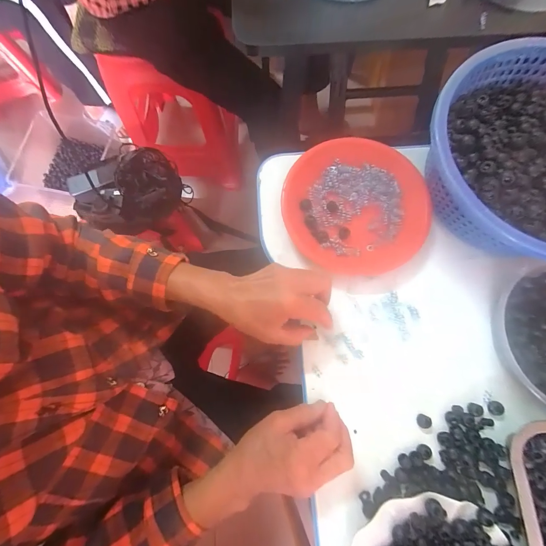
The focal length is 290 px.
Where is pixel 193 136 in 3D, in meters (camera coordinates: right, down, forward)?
(-0.335, -0.575, 1.218)

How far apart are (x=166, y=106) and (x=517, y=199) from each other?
48.66 inches

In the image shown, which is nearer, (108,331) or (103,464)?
(103,464)

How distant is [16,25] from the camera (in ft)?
2.670

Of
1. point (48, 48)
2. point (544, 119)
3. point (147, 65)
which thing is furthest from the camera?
point (48, 48)

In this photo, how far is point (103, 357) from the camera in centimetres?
32.3

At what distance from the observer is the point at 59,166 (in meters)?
1.069

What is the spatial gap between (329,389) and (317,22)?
1.487 ft

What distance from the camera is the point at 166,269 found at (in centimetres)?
33.3

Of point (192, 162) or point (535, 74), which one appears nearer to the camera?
point (535, 74)

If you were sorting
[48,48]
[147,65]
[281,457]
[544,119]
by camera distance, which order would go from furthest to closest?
[48,48] > [147,65] > [544,119] > [281,457]

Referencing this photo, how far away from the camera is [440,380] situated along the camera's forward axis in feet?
1.166

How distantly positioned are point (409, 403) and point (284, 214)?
11.20 inches

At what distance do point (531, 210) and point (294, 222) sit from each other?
0.260 meters

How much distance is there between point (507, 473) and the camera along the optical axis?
1.078ft

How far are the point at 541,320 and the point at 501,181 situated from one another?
0.173 meters

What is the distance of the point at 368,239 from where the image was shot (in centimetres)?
39.9

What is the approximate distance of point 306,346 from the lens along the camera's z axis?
36.5 cm

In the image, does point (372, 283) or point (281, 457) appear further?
point (372, 283)

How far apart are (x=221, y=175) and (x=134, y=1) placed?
0.542 metres

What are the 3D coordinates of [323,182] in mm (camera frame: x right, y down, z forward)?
(71, -129, 412)

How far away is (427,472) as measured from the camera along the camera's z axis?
0.329 meters

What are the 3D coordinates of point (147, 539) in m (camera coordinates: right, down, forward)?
(-0.121, 0.259, 0.281)
